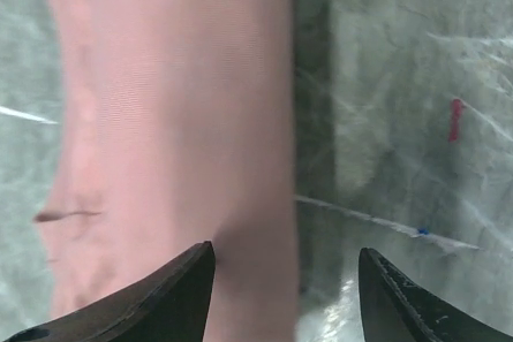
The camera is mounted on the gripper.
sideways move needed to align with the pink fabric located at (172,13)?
left: 4.1 cm
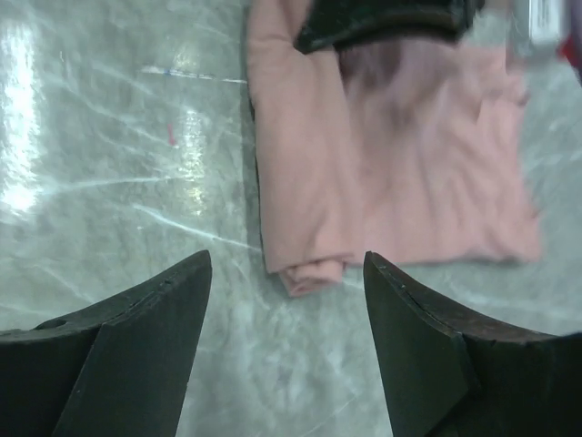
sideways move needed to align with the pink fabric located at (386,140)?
right: 8.2 cm
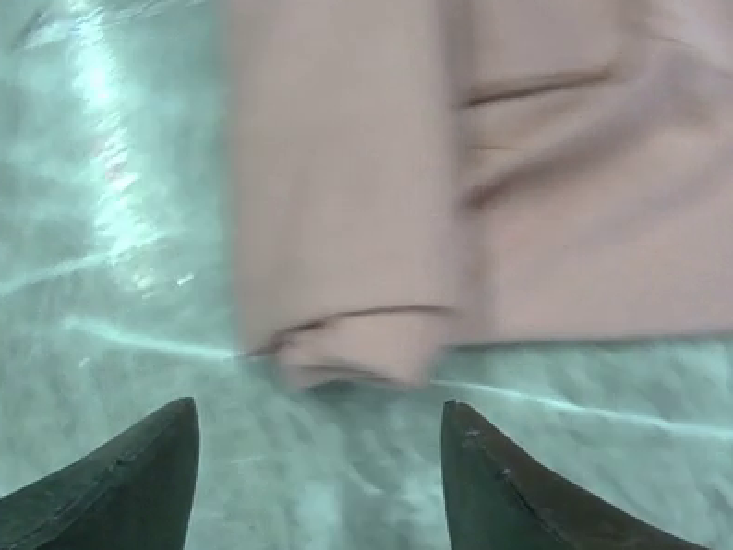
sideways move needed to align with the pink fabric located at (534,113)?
right: 6.6 cm
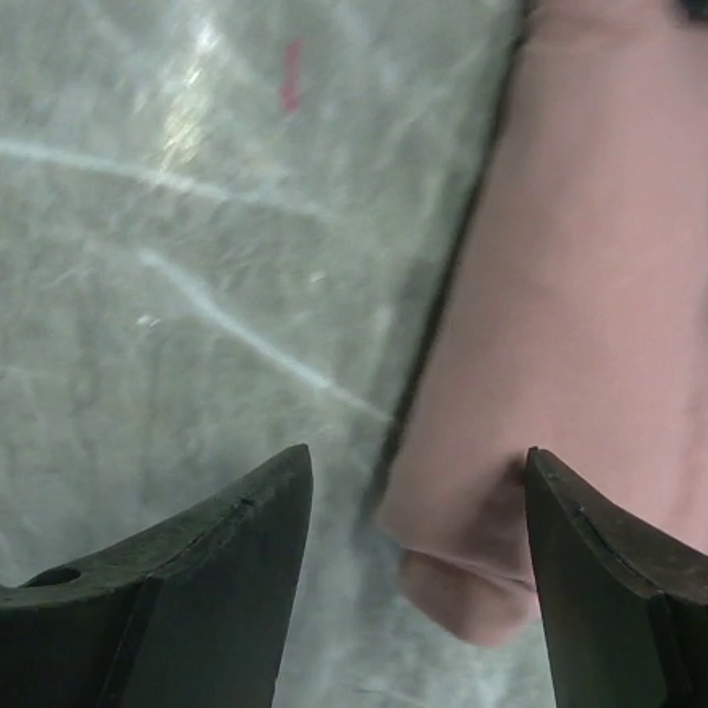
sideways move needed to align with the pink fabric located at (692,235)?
right: 7.9 cm
